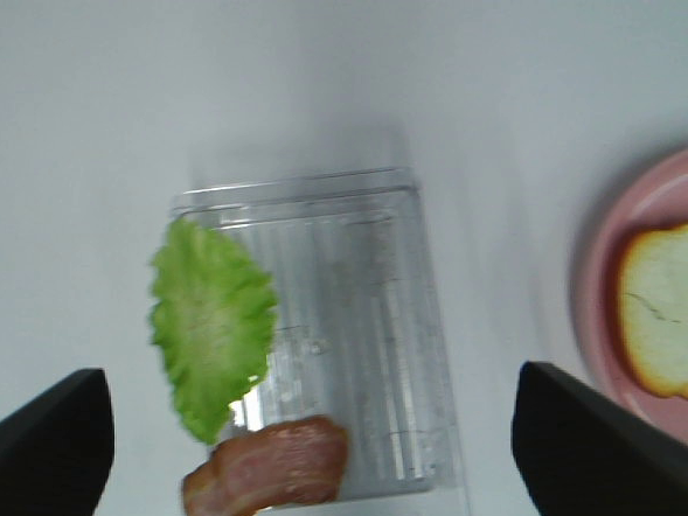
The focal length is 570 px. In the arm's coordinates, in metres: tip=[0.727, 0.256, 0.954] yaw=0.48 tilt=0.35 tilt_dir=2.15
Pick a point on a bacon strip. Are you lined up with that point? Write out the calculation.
Bacon strip: at (289, 461)
Going straight down, the gripper lands at: (317, 301)
Gap right in the picture ≈ -0.014 m
Gap up in the picture ≈ -0.087 m
Picture right, in the arm's axes = (cos(yaw), sin(yaw)) = (cos(0.48), sin(0.48)) = (0.887, 0.462)
Picture up, in the arm's axes = (-sin(yaw), cos(yaw)) = (-0.462, 0.887)
Move = gap right × picture right + gap up × picture up = -0.014 × (0.887, 0.462) + (-0.087) × (-0.462, 0.887) = (0.028, -0.084) m
Goal = tip + move = (0.727, 0.256) + (0.028, -0.084) = (0.755, 0.172) m
Length of the move = √(0.028² + (-0.084)²) = 0.089 m
Lined up (within 0.02 m)? 0.089 ≥ 0.02, so no
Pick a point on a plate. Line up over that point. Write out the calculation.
Plate: at (655, 203)
Going straight down, the gripper lands at: (317, 301)
Gap right in the picture ≈ 0.201 m
Gap up in the picture ≈ 0.062 m
Picture right, in the arm's axes = (cos(yaw), sin(yaw)) = (cos(0.48), sin(0.48)) = (0.887, 0.462)
Picture up, in the arm's axes = (-sin(yaw), cos(yaw)) = (-0.462, 0.887)
Move = gap right × picture right + gap up × picture up = 0.201 × (0.887, 0.462) + 0.062 × (-0.462, 0.887) = (0.150, 0.148) m
Goal = tip + move = (0.727, 0.256) + (0.150, 0.148) = (0.877, 0.404) m
Length of the move = √(0.150² + 0.148²) = 0.211 m
Lined up before moving (within 0.02 m)? 0.211 ≥ 0.02, so no
